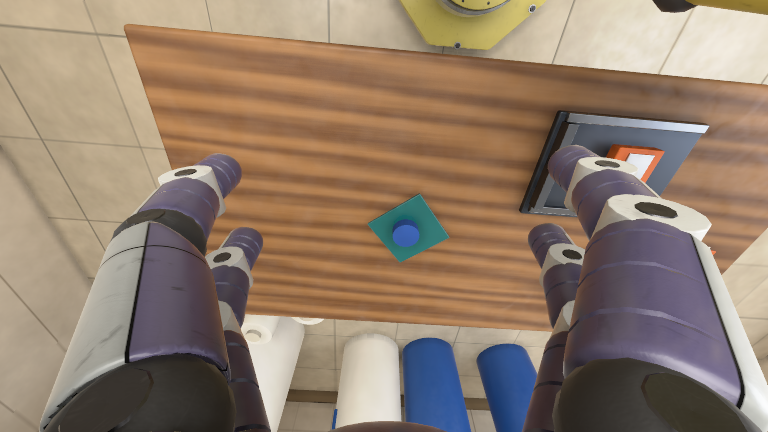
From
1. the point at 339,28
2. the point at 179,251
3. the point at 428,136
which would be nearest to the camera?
the point at 179,251

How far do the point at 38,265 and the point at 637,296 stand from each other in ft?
7.881

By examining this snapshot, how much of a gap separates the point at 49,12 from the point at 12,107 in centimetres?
50.8

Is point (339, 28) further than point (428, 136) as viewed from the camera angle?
Yes

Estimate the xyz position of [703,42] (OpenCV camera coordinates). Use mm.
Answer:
(1248, -678, 1073)

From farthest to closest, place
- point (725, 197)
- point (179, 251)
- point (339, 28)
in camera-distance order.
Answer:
point (339, 28), point (725, 197), point (179, 251)

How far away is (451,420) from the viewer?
62.87 inches

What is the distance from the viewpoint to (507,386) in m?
1.844

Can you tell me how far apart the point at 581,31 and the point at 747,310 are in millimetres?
2338

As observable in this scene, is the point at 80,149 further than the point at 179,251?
Yes

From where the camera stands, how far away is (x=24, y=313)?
1.436m

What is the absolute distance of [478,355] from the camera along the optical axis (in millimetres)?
2158

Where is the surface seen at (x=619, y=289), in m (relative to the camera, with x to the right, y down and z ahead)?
(0.058, 0.018, 0.068)

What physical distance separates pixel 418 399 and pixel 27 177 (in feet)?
8.024

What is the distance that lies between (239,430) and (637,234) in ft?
0.480

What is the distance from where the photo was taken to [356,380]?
175.1 cm

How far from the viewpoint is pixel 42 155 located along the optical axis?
1.325 meters

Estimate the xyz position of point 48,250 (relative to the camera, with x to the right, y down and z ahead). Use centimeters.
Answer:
(-186.0, 19.1, 152.3)

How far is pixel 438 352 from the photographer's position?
1.951 metres

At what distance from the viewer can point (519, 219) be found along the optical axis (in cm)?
58.3

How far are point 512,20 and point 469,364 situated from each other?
2.286 metres

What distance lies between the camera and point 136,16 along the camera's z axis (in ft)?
3.407

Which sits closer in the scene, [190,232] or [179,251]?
[179,251]
